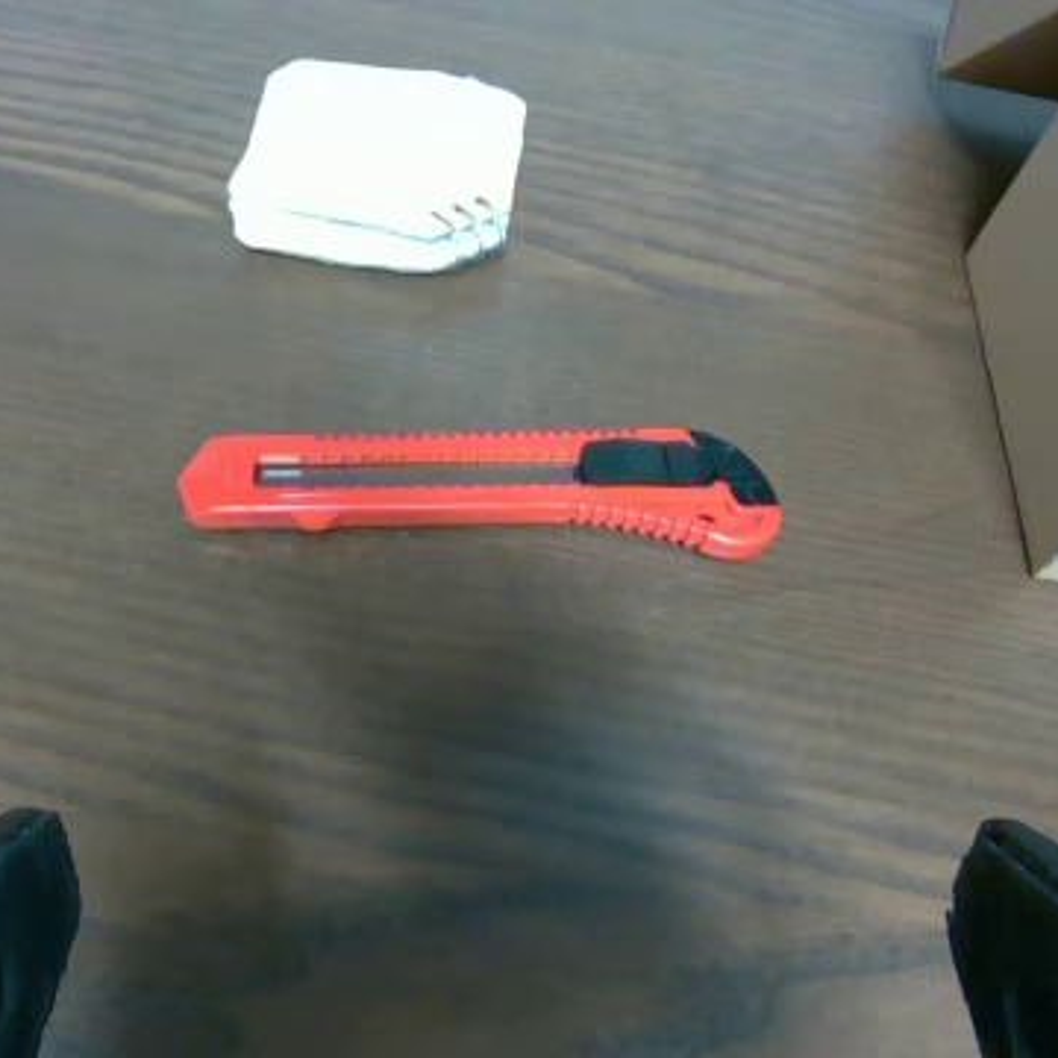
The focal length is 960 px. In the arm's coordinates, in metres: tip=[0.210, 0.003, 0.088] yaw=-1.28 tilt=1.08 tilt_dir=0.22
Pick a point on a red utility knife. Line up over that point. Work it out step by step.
Red utility knife: pixel (656, 483)
Going straight down, the gripper lands at: (432, 1021)
Gap right in the picture ≈ 0.049 m
Gap up in the picture ≈ 0.121 m
Picture right, in the arm's axes = (cos(yaw), sin(yaw)) = (cos(-1.28), sin(-1.28)) = (0.287, -0.958)
Picture up, in the arm's axes = (-sin(yaw), cos(yaw)) = (0.958, 0.287)
Move = gap right · picture right + gap up · picture up = 0.049 · (0.287, -0.958) + 0.121 · (0.958, 0.287) = (0.130, -0.012) m
Goal = tip + move = (0.210, 0.003) + (0.130, -0.012) = (0.340, -0.009) m
Distance to move = √(0.130² + (-0.012)²) = 0.131 m
Lined up already (within 0.02 m)? 0.131 ≥ 0.02, so no
